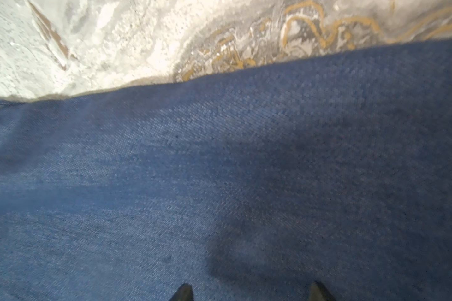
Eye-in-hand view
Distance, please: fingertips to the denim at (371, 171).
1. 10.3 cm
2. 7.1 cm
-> 2.
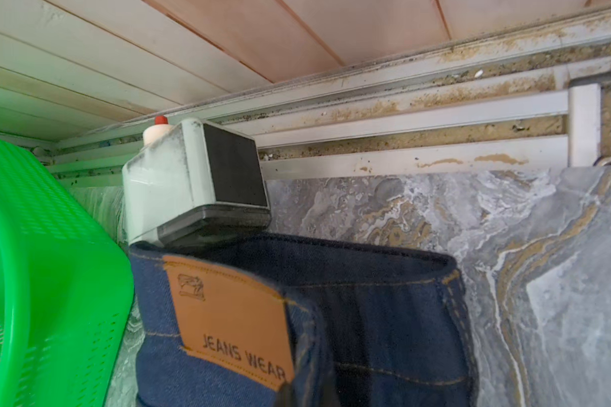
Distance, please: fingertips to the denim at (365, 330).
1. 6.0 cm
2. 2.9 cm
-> 1.
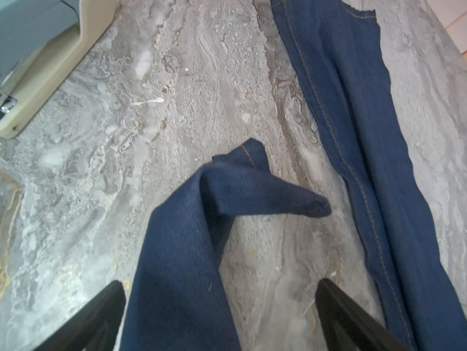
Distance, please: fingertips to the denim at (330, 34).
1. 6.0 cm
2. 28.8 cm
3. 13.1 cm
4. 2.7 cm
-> 2.
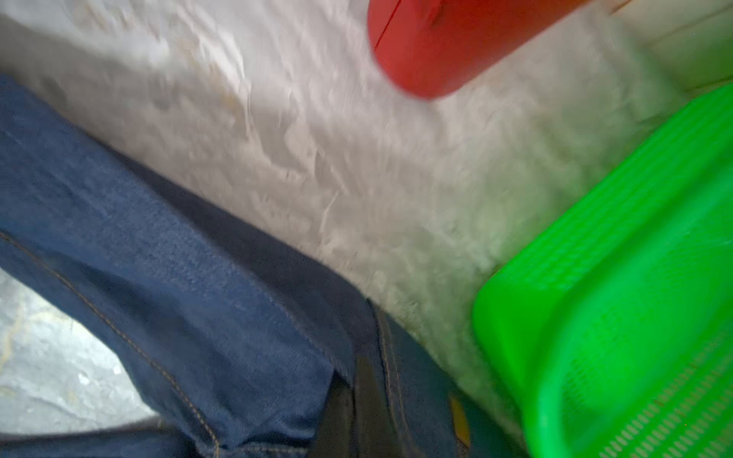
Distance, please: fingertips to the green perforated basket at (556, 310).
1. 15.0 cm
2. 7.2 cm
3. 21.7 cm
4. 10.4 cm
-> 4.
